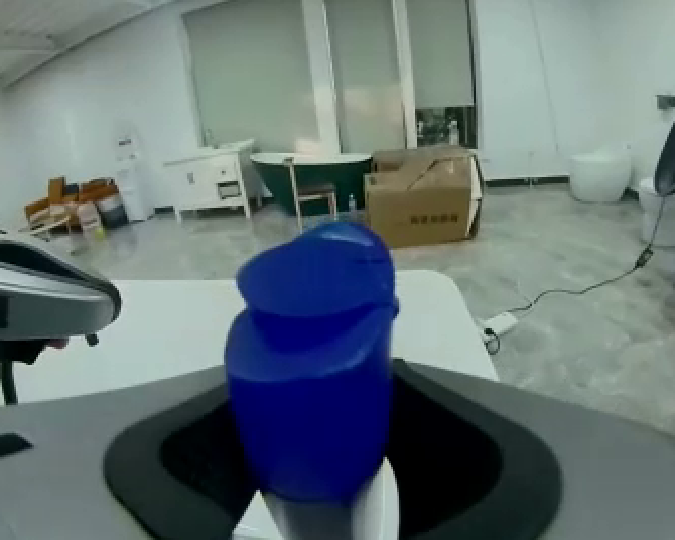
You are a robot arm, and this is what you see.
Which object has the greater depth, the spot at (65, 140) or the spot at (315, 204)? spot at (65, 140)
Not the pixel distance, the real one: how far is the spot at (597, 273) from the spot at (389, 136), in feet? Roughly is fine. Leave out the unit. 9
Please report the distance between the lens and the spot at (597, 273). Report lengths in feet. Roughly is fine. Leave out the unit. 5
